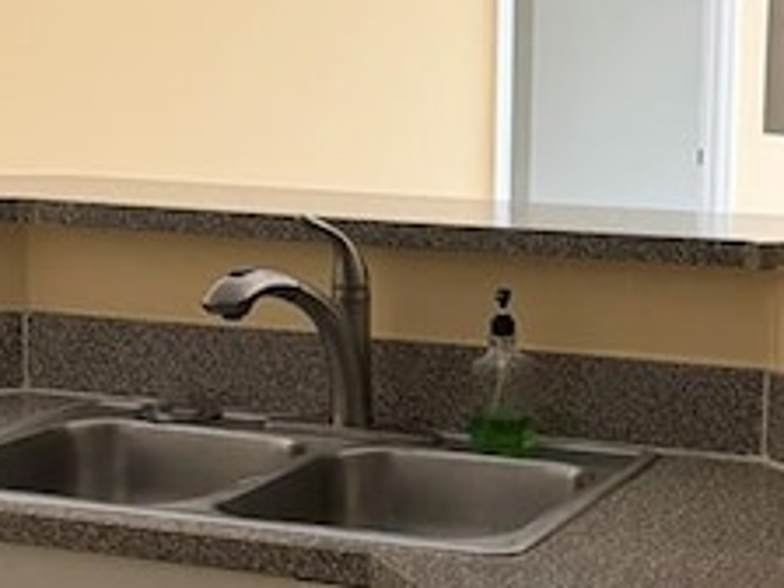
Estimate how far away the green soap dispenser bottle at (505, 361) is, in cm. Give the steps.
Edges: (502, 287), (502, 453)
Actual size ≈ 20.6 cm
Size in pixels = 453 - 287 = 166 px
Focal length ≈ 2040 px
Distance = focal length · actual size / size in pixels = 2040 · 20.6 / 166 = 253.2 cm
